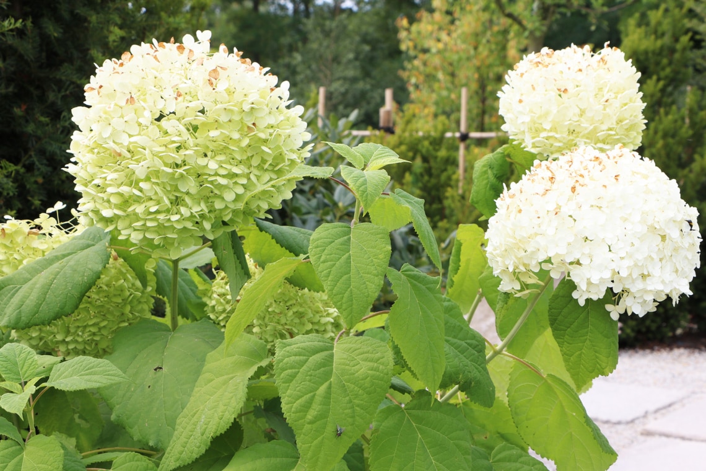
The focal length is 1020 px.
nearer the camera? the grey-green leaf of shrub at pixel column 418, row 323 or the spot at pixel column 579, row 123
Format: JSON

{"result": "grey-green leaf of shrub at pixel column 418, row 323"}

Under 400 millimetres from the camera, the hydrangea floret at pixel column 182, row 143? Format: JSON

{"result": false}

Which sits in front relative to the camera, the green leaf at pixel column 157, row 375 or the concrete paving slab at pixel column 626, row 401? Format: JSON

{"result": "green leaf"}

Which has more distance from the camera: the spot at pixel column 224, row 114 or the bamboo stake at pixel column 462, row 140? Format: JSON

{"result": "bamboo stake at pixel column 462, row 140"}

